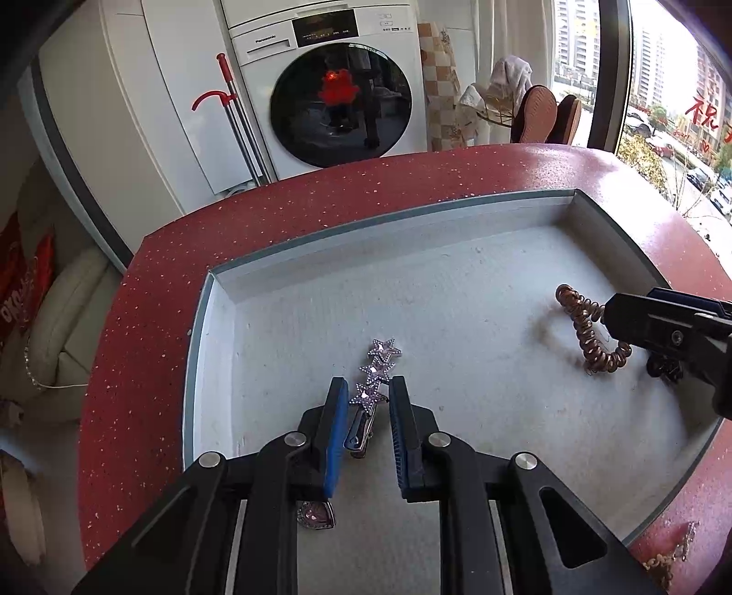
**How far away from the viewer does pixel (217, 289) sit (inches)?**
Its depth is about 6.5 inches.

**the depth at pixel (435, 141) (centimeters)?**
Estimated at 100.8 centimeters.

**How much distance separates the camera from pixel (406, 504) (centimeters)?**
That's 10.2 centimeters.

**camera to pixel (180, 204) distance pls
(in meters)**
Somewhere near 0.644 meters.

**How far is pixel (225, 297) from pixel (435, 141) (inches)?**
Roughly 45.6 inches.

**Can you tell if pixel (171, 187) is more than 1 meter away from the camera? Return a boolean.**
False

